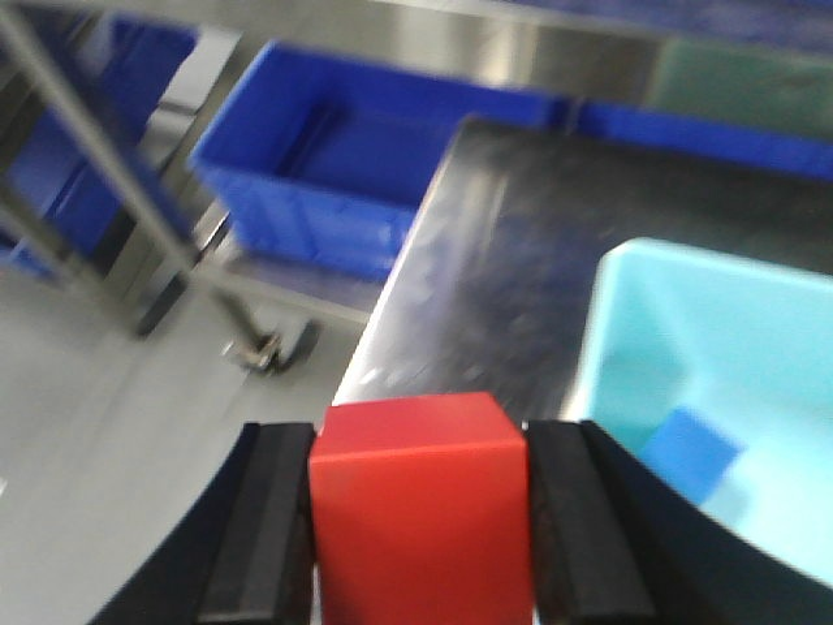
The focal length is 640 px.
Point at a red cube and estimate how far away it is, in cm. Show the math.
Location: (421, 514)
Endpoints: (312, 516), (528, 507)
Apparent size = sqrt((528 - 312)^2 + (516 - 507)^2) = 216 px
Physical size: about 3.3 cm
Depth = focal length * physical size / apparent size = 640 * 3.3 / 216 = 9.8 cm
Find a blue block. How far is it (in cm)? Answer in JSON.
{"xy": [690, 448], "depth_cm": 32.2}
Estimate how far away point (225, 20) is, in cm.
48.9
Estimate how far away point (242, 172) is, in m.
0.832
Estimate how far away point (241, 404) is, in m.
1.280
